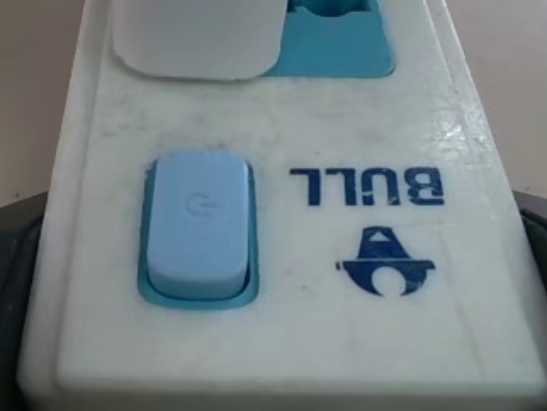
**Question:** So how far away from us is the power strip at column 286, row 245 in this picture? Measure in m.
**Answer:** 0.079m from the camera.

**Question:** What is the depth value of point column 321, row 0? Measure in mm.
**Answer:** Close to 107mm.

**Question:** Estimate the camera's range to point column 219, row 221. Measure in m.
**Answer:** It's about 0.076m away.

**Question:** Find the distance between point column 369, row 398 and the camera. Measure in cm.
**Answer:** Maybe 7.2cm.

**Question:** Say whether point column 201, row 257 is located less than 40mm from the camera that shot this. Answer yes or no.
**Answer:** No.

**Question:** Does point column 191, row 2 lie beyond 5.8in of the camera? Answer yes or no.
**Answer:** No.

